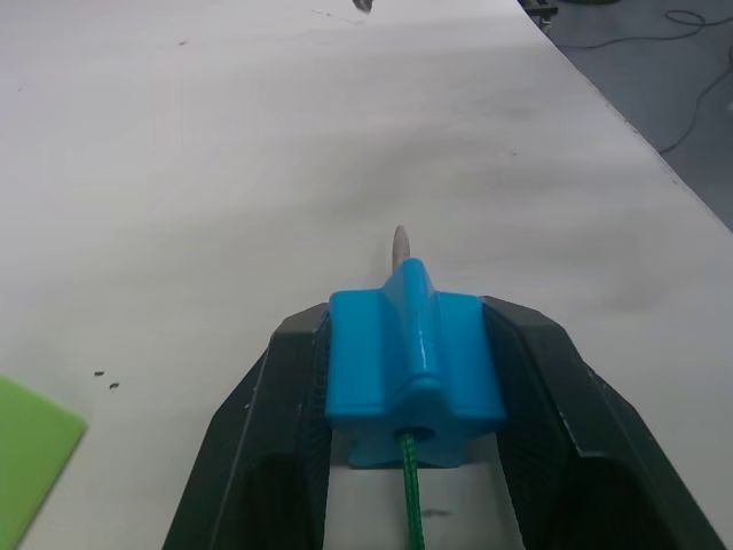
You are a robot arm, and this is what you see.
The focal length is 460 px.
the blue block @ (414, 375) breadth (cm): 3.0
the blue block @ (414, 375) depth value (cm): 7.0
